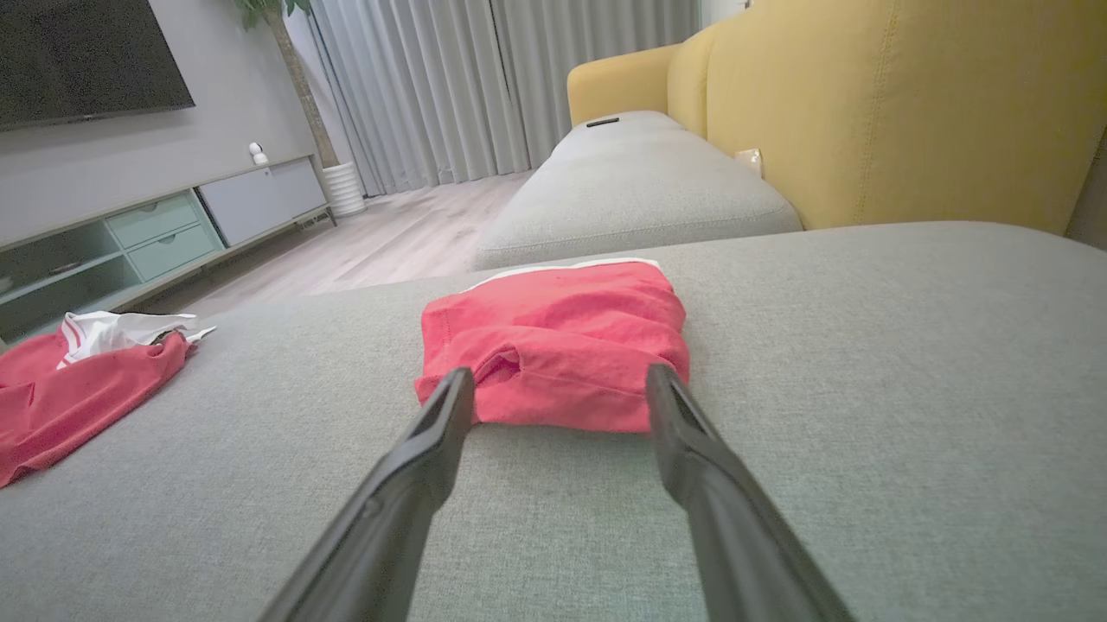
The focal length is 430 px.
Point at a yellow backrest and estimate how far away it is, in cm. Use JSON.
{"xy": [917, 106], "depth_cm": 49.1}
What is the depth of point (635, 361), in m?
0.21
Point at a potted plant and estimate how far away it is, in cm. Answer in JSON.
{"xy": [348, 191], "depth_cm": 331.7}
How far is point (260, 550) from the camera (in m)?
0.22
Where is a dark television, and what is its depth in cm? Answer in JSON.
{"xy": [124, 70], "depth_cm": 197.1}
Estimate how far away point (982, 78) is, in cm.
46.2
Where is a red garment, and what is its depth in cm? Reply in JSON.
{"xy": [559, 333], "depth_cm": 21.7}
